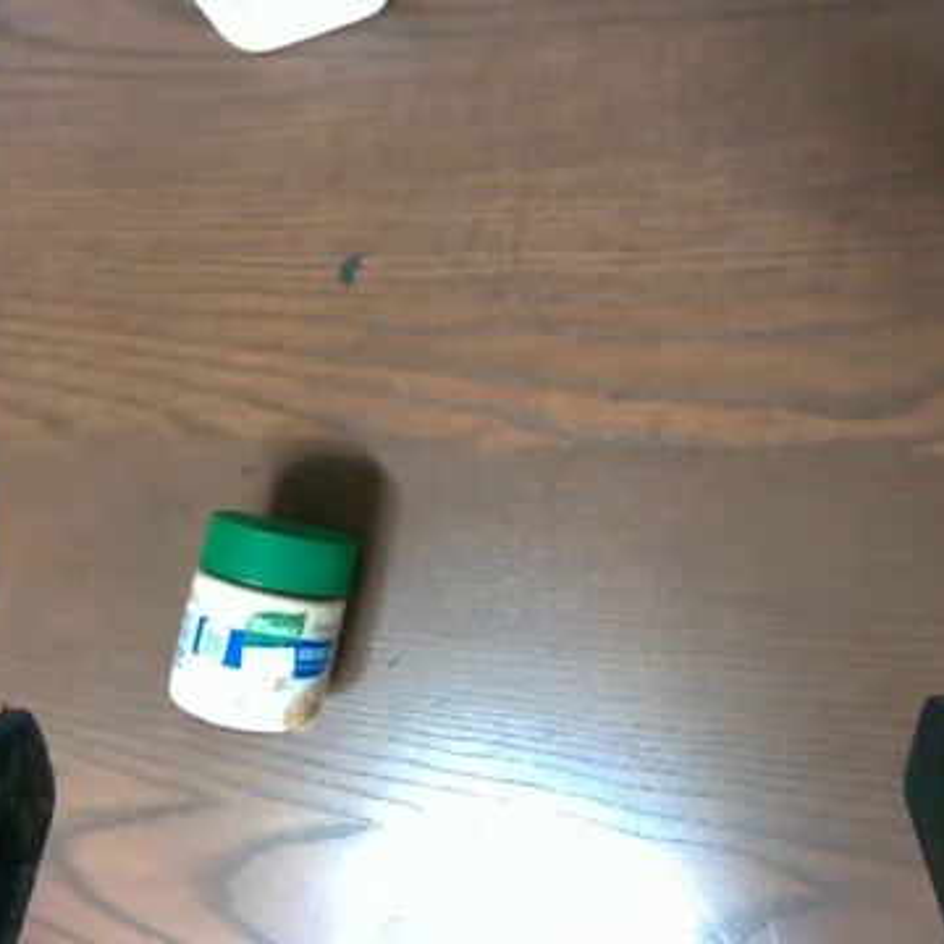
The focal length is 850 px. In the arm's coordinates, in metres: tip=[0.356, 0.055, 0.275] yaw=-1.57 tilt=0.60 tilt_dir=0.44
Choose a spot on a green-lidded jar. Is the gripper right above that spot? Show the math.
Green-lidded jar: pixel (276, 565)
Spot straight below the gripper: (648, 619)
Gap right in the picture ≈ -0.145 m
Gap up in the picture ≈ 0.022 m
Picture right, in the arm's axes = (cos(yaw), sin(yaw)) = (cos(-1.57), sin(-1.57)) = (0.001, -1.000)
Picture up, in the arm's axes = (-sin(yaw), cos(yaw)) = (1.000, 0.001)
Move = gap right · picture right + gap up · picture up = -0.145 · (0.001, -1.000) + 0.022 · (1.000, 0.001) = (0.022, 0.145) m
Goal = tip + move = (0.356, 0.055) + (0.022, 0.145) = (0.378, 0.200) m
Length of the move = √(0.022² + 0.145²) = 0.147 m
Lined up (within 0.02 m)? 0.147 ≥ 0.02, so no
